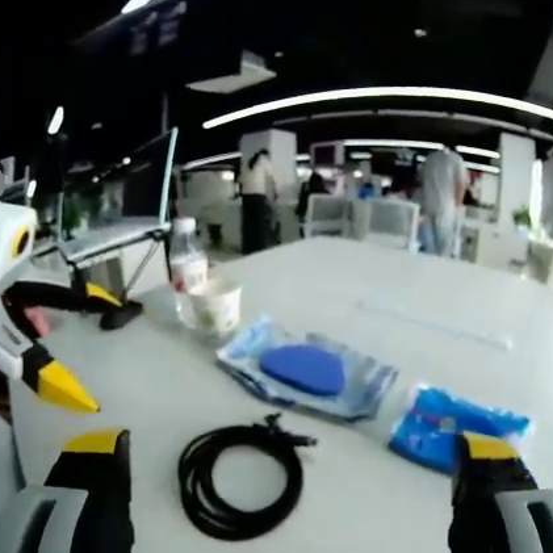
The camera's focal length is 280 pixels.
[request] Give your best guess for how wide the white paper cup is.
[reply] 6.7 cm
